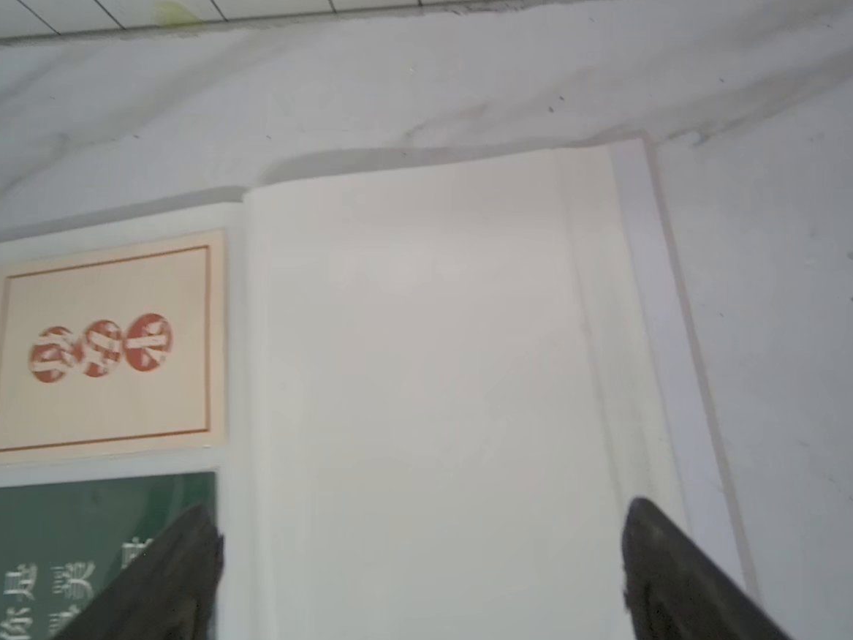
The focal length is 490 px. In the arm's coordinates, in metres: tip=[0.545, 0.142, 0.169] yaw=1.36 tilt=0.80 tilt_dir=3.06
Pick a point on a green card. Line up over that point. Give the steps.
Green card: at (52, 539)
Going straight down, the gripper lands at: (457, 472)
Offset right in the image ~ -0.204 m
Offset up in the image ~ -0.032 m
Image right, in the arm's axes = (cos(yaw), sin(yaw)) = (cos(1.36), sin(1.36)) = (0.209, 0.978)
Image up, in the arm's axes = (-sin(yaw), cos(yaw)) = (-0.978, 0.209)
Move = offset right * image right + offset up * image up = -0.204 * (0.209, 0.978) + (-0.032) * (-0.978, 0.209) = (-0.011, -0.206) m
New position = tip + move = (0.545, 0.142) + (-0.011, -0.206) = (0.534, -0.064) m
Distance to move = sqrt((-0.011)**2 + (-0.206)**2) = 0.206 m
Already lined up (within 0.02 m)? 0.206 >= 0.02, so no
